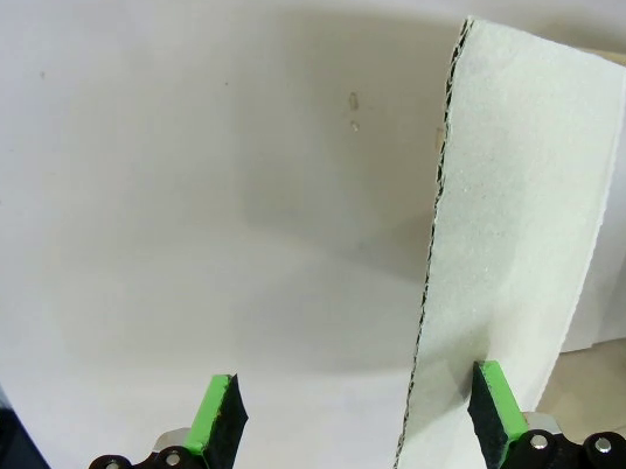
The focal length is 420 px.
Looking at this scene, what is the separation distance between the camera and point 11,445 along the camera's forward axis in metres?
1.322

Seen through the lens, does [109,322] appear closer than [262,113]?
No

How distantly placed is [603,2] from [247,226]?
0.287 m

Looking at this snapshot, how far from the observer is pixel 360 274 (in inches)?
11.05

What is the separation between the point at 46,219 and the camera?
247 millimetres

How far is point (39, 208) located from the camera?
0.243 m

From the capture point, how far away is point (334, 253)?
273 mm

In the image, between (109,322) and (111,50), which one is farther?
(109,322)

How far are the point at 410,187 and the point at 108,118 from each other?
0.188 m

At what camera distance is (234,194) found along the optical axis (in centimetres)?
25.1

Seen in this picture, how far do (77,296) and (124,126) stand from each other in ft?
0.431

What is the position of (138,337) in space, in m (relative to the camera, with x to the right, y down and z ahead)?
(-0.130, 0.076, 0.291)

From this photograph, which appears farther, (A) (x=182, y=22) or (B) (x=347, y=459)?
(B) (x=347, y=459)

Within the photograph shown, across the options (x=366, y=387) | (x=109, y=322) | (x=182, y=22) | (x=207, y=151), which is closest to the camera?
(x=182, y=22)

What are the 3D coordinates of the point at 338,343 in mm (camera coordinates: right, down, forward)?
(18, 80, 304)

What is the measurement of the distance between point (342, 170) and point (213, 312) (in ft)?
0.429

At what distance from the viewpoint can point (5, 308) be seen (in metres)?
0.273

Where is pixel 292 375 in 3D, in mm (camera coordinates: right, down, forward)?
(-16, 108, 314)

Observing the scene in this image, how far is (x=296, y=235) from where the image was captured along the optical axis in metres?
0.265

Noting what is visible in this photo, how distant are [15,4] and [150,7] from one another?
0.094 metres

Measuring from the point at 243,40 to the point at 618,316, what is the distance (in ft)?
1.269

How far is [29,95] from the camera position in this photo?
212 millimetres

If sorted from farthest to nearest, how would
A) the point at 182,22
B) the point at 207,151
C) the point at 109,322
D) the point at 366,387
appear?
the point at 366,387
the point at 109,322
the point at 207,151
the point at 182,22
